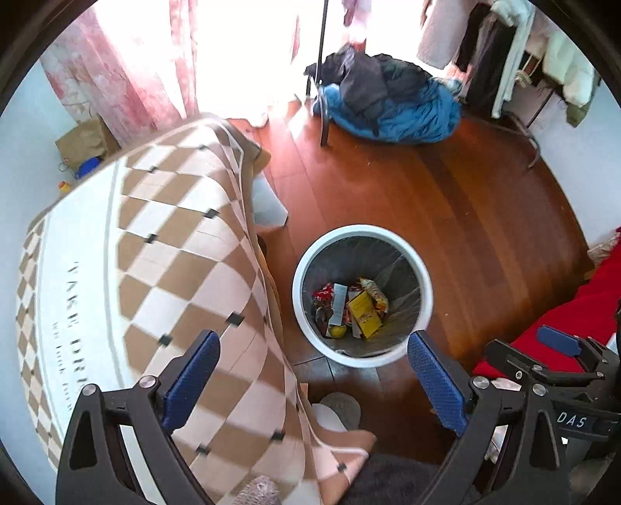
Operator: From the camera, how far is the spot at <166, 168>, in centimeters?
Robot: 26.8
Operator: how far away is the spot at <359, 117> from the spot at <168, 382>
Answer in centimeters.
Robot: 87.8
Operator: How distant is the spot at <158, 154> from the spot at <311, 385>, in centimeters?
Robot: 62.6
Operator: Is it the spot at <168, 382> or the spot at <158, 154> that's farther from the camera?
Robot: spot at <158, 154>
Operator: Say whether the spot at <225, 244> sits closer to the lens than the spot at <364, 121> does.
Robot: yes
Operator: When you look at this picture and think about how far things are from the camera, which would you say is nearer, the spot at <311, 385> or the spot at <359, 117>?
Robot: spot at <311, 385>
